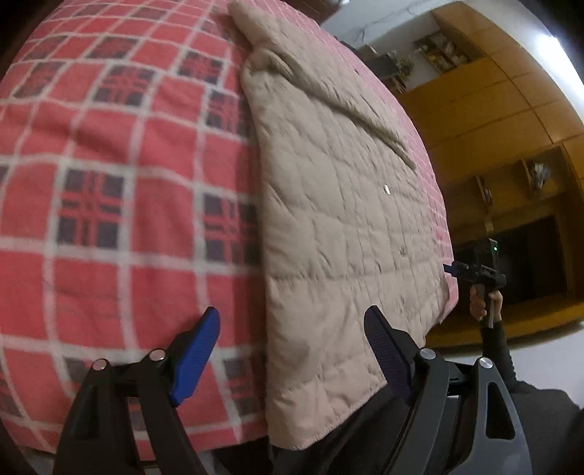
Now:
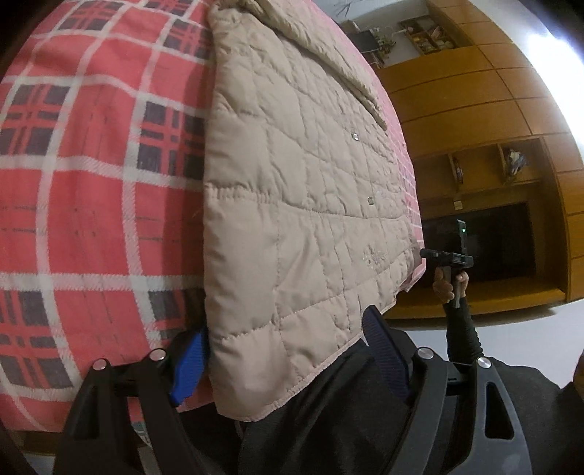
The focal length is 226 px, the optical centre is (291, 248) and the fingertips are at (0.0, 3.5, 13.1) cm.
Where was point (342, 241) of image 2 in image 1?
[377, 298]
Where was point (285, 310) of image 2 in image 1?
[328, 366]
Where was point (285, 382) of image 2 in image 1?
[324, 420]
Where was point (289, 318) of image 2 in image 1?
[330, 371]
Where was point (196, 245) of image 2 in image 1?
[258, 319]
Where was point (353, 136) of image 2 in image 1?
[385, 189]
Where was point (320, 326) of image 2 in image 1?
[355, 375]
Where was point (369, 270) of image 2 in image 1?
[401, 319]
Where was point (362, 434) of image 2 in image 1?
[379, 458]
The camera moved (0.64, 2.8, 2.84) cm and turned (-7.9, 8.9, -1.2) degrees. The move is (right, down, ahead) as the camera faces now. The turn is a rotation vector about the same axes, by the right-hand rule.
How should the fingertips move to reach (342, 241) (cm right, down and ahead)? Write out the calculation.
Match in image 1: (377, 298)
Lens distortion: too large to triangulate
Depth ≈ 19.5 cm
Right of the camera = (x − centre x) × depth ÷ focal length = (342 − 291) × 19.5 ÷ 226 = 4.4 cm
Down from the camera = (y − centre y) × depth ÷ focal length = (241 − 248) × 19.5 ÷ 226 = -0.6 cm
Offset = (right, down, depth) − fingertips = (4.4, -0.6, 19.5) − (0.0, 3.5, 13.1) = (4.4, -4.1, 6.4) cm
Between the fingers? no
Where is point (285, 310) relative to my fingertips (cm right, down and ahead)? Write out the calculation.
Match in image 1: (328, 366)
Lens distortion: too large to triangulate
Depth ≈ 12.9 cm
Right of the camera = (x − centre x) × depth ÷ focal length = (285 − 291) × 12.9 ÷ 226 = -0.3 cm
Down from the camera = (y − centre y) × depth ÷ focal length = (310 − 248) × 12.9 ÷ 226 = 3.5 cm
Offset = (right, down, depth) − fingertips = (-0.3, 3.5, 12.9) − (0.0, 3.5, 13.1) = (-0.3, 0.0, -0.2) cm
Between the fingers? yes
